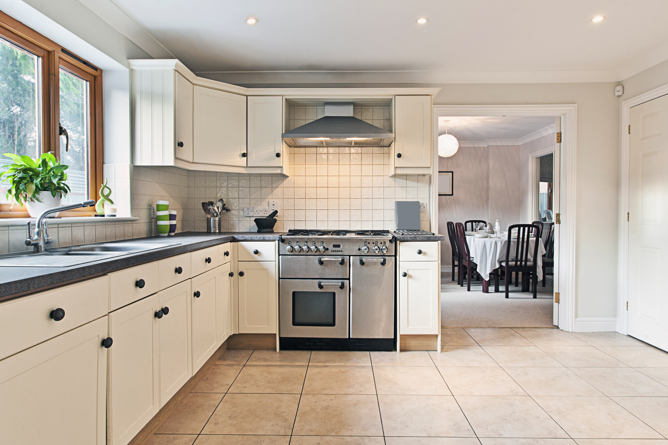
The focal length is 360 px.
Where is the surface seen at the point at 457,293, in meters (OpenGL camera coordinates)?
(1.69, -0.98, -5.00)

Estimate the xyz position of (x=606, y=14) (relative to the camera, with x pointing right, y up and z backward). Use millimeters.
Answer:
(1806, 1381, -2412)

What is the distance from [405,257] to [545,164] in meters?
4.98

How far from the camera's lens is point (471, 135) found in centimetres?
643

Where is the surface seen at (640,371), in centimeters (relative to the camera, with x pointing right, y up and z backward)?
(211, -103, -251)

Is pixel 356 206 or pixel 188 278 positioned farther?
pixel 356 206

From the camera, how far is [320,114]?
347 centimetres

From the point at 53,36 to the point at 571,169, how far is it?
4.07 metres

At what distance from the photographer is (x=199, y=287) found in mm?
2234

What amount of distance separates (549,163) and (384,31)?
16.7ft

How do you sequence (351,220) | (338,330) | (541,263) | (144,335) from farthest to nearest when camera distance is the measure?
(541,263) → (351,220) → (338,330) → (144,335)

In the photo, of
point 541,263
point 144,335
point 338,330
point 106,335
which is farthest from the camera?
point 541,263

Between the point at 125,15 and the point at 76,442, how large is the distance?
8.27ft

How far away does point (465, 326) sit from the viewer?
11.7 feet

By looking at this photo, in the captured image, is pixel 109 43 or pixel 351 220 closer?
pixel 109 43

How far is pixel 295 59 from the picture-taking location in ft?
10.4

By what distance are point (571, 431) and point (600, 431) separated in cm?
15

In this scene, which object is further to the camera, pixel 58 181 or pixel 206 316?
pixel 206 316

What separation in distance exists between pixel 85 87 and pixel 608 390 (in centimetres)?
389

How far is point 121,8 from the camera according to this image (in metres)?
2.37

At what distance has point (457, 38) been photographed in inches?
109

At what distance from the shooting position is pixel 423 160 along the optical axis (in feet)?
10.5

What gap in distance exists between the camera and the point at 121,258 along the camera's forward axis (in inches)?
57.4
